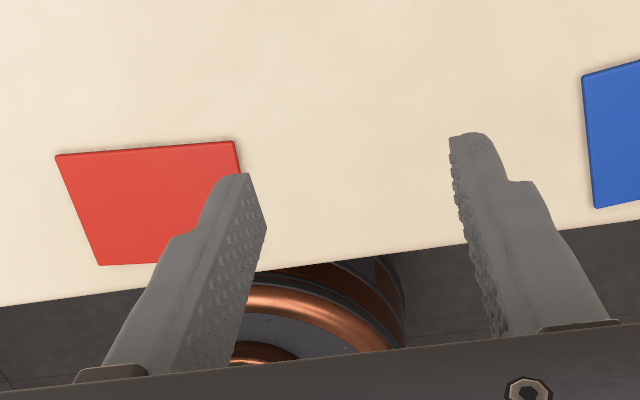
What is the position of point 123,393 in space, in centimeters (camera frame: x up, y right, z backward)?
(-2.5, -2.6, -6.9)

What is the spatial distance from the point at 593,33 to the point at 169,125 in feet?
0.904

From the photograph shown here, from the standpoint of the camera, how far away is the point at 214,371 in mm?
69

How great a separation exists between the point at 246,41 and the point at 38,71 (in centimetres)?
14.4

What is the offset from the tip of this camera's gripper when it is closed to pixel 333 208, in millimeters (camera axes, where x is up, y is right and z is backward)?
(-11, 1, -240)

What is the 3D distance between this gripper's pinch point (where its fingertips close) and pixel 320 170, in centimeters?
22.6

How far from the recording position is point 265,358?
3.113ft

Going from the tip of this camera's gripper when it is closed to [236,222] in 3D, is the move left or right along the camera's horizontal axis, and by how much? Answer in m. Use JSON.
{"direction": "left", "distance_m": 0.030}

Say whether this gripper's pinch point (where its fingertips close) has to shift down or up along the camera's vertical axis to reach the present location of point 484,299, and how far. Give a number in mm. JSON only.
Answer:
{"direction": "down", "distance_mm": 25}

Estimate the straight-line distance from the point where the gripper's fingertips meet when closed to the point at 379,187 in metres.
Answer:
0.231

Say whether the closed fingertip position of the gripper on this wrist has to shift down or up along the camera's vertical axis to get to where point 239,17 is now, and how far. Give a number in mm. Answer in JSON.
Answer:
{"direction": "up", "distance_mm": 108}

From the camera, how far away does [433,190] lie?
1.243 ft

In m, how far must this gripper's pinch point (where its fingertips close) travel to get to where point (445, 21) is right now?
0.207

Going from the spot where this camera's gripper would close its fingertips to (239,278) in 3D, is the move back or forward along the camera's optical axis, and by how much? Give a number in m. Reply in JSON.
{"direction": "back", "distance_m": 0.023}

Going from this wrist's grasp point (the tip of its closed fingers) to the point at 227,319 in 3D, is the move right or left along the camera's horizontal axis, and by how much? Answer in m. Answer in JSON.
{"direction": "left", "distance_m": 0.030}

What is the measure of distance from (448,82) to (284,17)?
110 mm

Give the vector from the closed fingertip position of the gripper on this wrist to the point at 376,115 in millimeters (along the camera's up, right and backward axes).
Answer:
(52, 28, -201)

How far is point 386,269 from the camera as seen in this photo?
47.05 inches

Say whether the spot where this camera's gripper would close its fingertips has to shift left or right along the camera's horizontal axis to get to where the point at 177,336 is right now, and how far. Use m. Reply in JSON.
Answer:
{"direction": "left", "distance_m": 0.035}

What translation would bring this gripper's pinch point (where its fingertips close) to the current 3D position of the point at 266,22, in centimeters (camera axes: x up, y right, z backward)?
(10.5, -4.2, -17.5)
